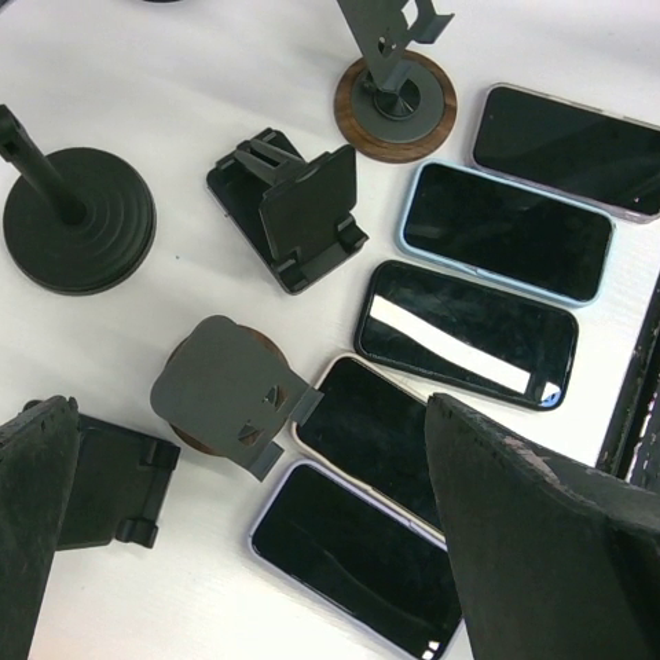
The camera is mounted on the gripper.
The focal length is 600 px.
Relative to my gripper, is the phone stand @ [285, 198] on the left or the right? The phone stand @ [285, 198]? right.
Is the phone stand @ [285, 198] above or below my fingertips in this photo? The phone stand @ [285, 198] appears above the fingertips in the photo.
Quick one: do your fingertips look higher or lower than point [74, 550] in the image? The fingertips are higher in the image.
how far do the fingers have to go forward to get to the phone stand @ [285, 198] 20.2 cm more.
